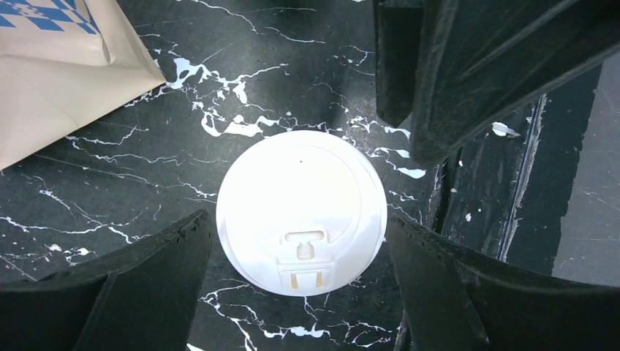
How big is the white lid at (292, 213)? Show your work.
Actual size ≈ 8.6 cm
Opposite edges: (216, 213), (386, 213)
Size in pixels = 386 - 216 = 170 px
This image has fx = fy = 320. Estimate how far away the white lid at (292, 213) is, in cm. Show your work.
Distance = focal length * actual size / size in pixels = 320 * 8.6 / 170 = 16.2 cm
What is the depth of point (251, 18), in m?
0.274
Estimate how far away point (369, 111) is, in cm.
28.4
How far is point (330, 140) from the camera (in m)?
0.164
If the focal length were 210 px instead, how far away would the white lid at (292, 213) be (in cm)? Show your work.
Distance = focal length * actual size / size in pixels = 210 * 8.6 / 170 = 10.6 cm
